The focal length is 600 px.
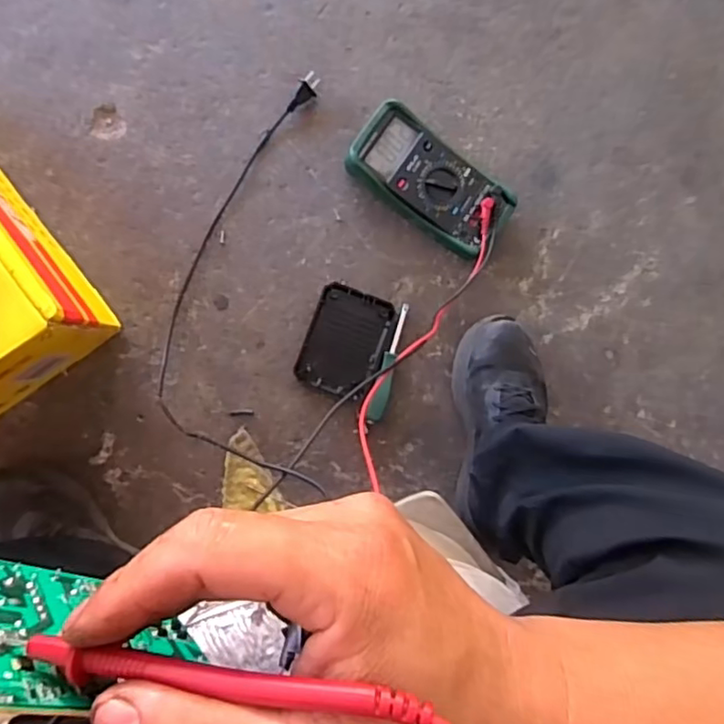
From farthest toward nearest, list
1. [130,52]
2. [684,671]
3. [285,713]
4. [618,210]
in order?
[618,210] → [130,52] → [684,671] → [285,713]

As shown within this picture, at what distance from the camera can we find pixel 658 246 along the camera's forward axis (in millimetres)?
776

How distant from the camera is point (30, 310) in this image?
496 mm

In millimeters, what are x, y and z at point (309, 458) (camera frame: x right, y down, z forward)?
(-65, 118, 730)

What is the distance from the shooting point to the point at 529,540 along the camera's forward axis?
0.55m

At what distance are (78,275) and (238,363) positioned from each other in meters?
0.20

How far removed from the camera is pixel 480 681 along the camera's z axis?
0.17 metres

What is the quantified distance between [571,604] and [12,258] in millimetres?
505

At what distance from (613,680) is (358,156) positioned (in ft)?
1.96

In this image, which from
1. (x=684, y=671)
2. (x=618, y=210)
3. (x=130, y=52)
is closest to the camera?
(x=684, y=671)

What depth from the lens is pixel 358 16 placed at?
72.8 cm

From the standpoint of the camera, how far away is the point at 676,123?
0.78m

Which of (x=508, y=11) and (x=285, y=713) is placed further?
(x=508, y=11)

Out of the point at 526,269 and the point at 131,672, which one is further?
the point at 526,269

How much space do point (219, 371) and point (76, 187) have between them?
274mm

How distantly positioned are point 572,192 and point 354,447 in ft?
1.39

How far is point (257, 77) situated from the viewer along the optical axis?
28.13 inches

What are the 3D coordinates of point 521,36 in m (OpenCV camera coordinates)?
(0.202, -0.411, 0.754)

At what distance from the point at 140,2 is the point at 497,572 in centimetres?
76.9

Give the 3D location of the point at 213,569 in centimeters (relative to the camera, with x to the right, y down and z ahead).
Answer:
(-3.8, 5.3, 15.4)

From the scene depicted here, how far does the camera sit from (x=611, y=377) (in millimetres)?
768

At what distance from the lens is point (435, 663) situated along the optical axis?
0.524 ft
